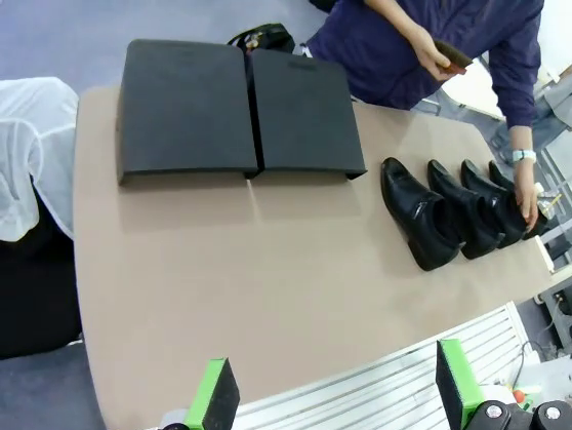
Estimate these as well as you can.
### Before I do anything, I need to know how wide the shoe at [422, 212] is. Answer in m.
0.105 metres

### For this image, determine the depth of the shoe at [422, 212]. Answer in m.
0.719 metres

